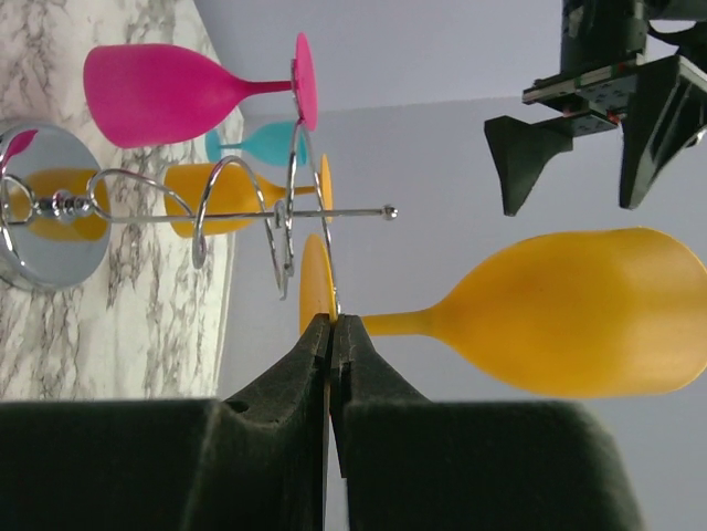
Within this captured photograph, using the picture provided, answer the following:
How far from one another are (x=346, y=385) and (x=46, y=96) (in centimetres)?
44.7

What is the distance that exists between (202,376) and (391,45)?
713mm

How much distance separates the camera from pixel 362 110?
1.018 metres

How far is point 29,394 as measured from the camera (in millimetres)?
359

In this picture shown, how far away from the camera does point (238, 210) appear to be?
45.5cm

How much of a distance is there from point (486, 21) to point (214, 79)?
2.211 feet

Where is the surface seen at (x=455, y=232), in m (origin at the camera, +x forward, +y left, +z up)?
(0.882, -0.203, 0.070)

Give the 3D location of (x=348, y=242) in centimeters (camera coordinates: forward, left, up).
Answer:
(89.2, 1.4, 5.1)

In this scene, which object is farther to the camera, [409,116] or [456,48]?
[409,116]

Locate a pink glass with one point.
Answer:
(167,93)

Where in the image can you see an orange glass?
(211, 194)

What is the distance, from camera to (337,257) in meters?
0.881

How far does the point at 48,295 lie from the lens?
383mm

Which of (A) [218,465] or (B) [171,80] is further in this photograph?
(B) [171,80]

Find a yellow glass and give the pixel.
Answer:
(574, 315)

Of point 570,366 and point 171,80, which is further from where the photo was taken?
point 171,80

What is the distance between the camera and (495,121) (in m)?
0.341

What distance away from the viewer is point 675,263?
0.175 metres

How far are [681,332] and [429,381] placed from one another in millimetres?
629

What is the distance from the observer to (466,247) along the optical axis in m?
0.868
